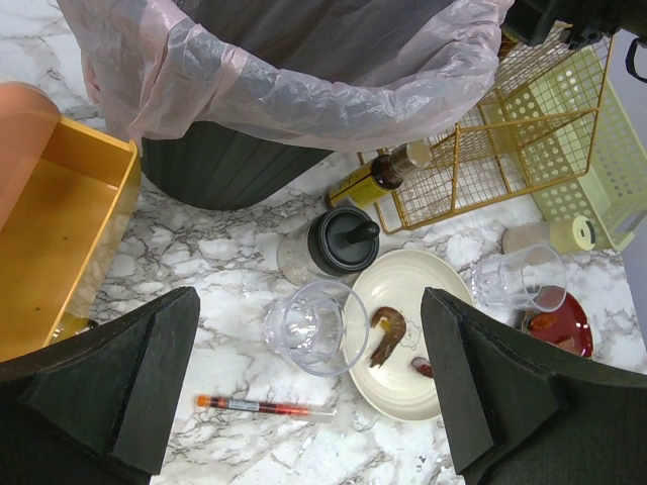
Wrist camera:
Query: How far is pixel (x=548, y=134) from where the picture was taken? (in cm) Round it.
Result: 55cm
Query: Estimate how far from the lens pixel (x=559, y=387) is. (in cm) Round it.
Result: 6cm
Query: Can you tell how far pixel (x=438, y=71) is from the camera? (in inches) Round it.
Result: 8in
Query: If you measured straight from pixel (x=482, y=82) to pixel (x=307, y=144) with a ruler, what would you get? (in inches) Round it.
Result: 4in
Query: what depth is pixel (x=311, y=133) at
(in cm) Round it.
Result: 18cm
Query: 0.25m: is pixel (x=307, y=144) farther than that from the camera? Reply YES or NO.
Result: NO
